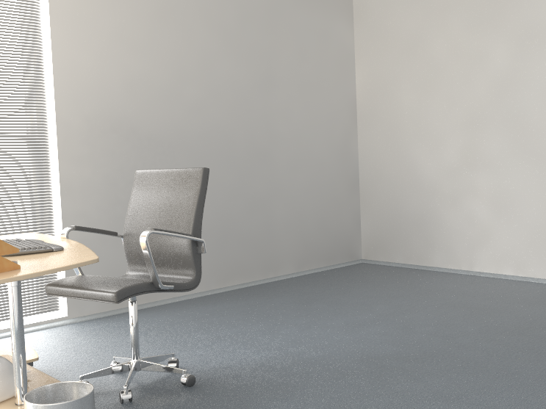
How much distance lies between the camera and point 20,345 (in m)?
2.22

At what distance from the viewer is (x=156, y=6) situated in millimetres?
4965

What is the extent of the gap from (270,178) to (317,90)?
3.36 feet

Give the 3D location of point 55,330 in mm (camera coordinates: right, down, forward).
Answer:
(-1438, 836, 4379)

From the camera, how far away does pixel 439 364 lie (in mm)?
3284

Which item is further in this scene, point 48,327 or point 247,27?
point 247,27

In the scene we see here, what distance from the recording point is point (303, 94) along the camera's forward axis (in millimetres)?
6009

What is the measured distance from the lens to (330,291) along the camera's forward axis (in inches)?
205

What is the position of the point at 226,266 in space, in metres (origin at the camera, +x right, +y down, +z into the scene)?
(-0.38, 0.51, 5.46)

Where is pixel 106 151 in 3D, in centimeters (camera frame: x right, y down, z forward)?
(-120, -38, 472)

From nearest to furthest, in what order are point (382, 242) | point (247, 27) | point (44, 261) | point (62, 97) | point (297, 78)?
point (44, 261) → point (62, 97) → point (247, 27) → point (297, 78) → point (382, 242)

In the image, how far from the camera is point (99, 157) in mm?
4687

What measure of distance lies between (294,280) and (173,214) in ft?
8.63

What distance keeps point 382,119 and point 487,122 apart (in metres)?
1.13

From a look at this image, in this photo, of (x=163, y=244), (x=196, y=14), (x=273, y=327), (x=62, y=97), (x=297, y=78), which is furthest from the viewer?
(x=297, y=78)

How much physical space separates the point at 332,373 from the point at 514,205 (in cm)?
281

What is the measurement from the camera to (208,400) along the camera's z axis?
2955mm

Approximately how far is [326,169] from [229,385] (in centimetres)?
339

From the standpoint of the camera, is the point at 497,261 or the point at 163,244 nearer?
the point at 163,244

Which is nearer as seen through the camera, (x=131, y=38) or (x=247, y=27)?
(x=131, y=38)

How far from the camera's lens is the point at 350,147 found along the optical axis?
6.45 m

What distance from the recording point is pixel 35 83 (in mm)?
4440

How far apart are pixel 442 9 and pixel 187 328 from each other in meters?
3.54
